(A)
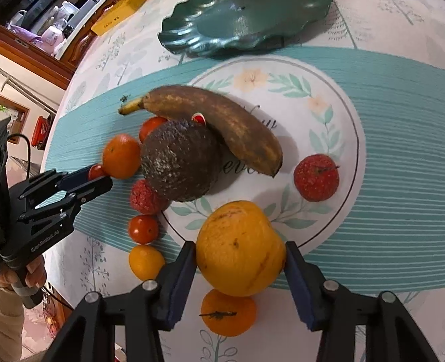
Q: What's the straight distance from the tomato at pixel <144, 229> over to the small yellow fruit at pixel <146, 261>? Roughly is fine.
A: 0.03 metres
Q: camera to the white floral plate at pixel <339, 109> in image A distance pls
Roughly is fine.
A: 0.14 metres
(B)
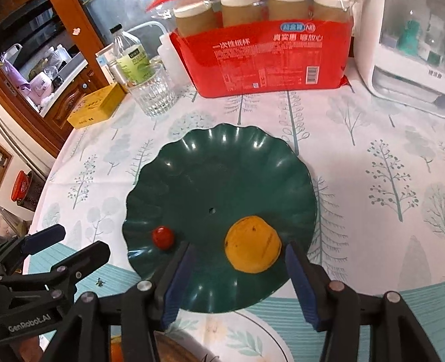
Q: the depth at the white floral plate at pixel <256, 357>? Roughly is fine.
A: 0.16 metres
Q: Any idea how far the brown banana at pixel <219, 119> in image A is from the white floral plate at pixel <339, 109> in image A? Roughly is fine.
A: 0.10 metres
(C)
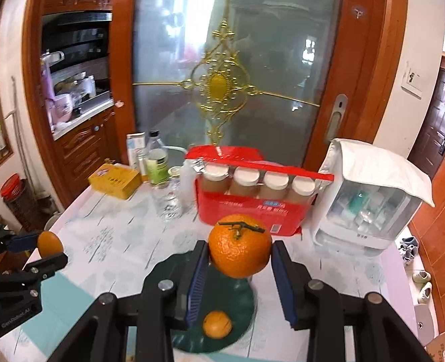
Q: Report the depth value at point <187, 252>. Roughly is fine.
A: 0.46 metres
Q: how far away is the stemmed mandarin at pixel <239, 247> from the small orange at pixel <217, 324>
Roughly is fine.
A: 0.30 metres
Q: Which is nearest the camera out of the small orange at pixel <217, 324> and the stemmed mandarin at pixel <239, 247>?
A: The stemmed mandarin
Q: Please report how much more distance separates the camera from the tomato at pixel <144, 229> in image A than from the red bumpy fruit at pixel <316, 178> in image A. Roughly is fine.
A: 0.05 metres
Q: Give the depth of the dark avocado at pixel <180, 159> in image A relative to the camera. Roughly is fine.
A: 0.13 metres
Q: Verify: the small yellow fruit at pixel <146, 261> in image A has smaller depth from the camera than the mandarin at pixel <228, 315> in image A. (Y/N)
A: N
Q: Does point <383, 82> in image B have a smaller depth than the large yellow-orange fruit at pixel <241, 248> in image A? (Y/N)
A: N
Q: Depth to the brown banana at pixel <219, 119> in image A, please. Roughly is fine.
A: 0.14 metres
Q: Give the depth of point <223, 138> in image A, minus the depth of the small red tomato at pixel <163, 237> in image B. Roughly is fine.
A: -0.08 metres
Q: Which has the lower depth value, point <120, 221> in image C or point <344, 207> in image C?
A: Point <344, 207> in image C
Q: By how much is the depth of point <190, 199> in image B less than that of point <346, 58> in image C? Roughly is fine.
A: 0.13 metres
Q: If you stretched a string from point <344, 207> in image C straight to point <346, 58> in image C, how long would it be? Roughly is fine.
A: 0.39 metres
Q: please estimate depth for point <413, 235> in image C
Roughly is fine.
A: 1.23 metres
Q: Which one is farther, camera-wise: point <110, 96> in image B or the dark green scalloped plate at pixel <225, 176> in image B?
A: Point <110, 96> in image B
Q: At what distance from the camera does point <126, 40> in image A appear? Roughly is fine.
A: 0.33 metres
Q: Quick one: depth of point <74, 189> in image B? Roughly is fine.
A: 0.36 metres
